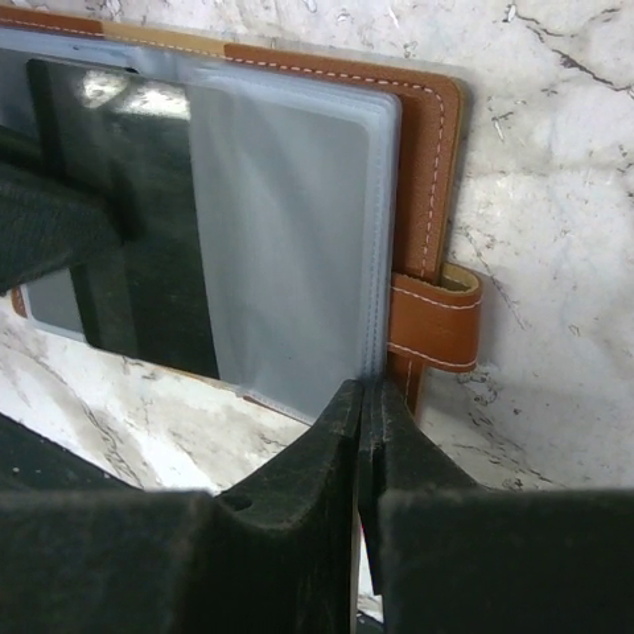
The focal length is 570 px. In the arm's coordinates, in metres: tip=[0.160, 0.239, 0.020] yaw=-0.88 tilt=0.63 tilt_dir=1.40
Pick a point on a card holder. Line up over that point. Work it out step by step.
Card holder: at (435, 287)
Spot straight below the gripper: (388, 372)
Offset right in the picture ≈ 0.018 m
Offset up in the picture ≈ 0.031 m
Picture right, in the arm's axes = (cos(yaw), sin(yaw)) = (cos(-0.88), sin(-0.88)) = (0.637, -0.771)
Picture up, in the arm's axes = (-sin(yaw), cos(yaw)) = (0.771, 0.637)
Move = offset right × picture right + offset up × picture up = 0.018 × (0.637, -0.771) + 0.031 × (0.771, 0.637) = (0.035, 0.006) m
Goal = tip + move = (0.160, 0.239) + (0.035, 0.006) = (0.195, 0.245) m
Length of the move = √(0.035² + 0.006²) = 0.036 m
Lined up to begin with (within 0.02 m)? 0.036 ≥ 0.02, so no
